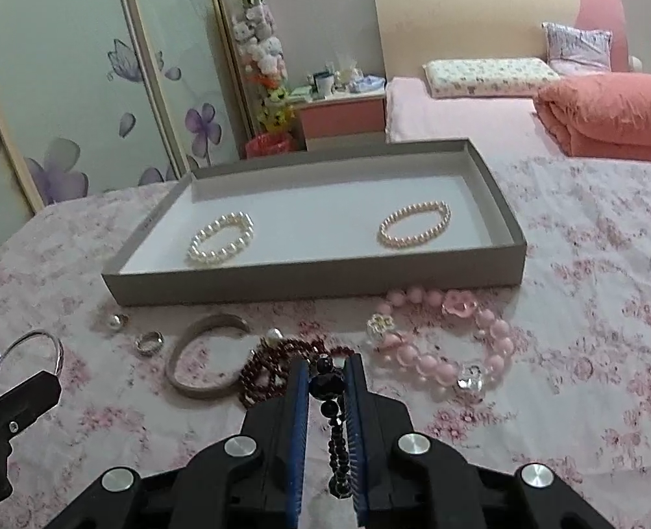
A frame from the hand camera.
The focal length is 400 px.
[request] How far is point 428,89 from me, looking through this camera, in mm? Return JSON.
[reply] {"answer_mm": 1797}
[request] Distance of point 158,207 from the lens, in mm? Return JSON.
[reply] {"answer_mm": 390}
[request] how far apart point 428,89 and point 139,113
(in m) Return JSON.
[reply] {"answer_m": 1.336}
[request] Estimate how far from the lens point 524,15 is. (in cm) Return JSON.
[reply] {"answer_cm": 165.7}
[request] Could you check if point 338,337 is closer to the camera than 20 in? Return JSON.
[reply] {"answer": true}
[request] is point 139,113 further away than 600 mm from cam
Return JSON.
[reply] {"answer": true}
